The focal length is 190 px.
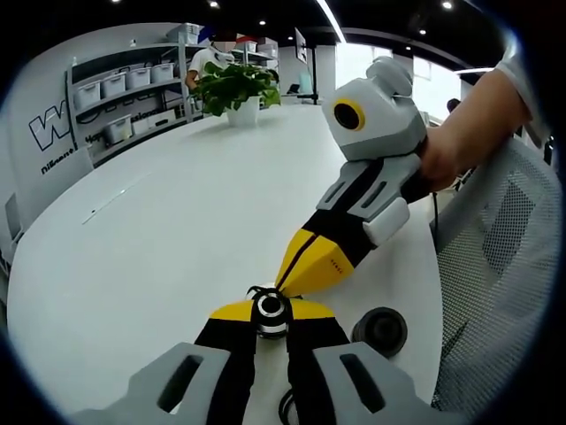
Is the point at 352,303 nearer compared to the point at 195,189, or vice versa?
the point at 352,303

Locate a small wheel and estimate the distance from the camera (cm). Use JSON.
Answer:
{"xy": [270, 310], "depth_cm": 12.3}

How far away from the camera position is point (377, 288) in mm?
144

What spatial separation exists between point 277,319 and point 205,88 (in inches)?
30.02

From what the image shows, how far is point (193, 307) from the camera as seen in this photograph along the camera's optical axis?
13.5 cm

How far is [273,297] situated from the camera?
12.5 cm

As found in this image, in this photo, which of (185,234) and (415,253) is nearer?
(415,253)

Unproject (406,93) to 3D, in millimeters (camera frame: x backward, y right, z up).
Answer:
(-88, 91, 86)

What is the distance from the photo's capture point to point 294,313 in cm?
8.7

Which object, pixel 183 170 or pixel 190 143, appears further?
pixel 190 143

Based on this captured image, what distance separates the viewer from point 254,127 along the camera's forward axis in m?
0.681

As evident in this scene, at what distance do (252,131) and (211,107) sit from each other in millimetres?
217

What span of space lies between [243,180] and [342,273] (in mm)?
243

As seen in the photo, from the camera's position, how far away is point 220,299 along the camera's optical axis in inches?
5.63

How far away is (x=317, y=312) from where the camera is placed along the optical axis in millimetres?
87

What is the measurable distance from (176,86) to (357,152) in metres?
3.018

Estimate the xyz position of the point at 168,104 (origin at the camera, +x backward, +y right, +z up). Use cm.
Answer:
(-206.4, -160.3, 161.2)

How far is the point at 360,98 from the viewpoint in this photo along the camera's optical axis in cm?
9.9
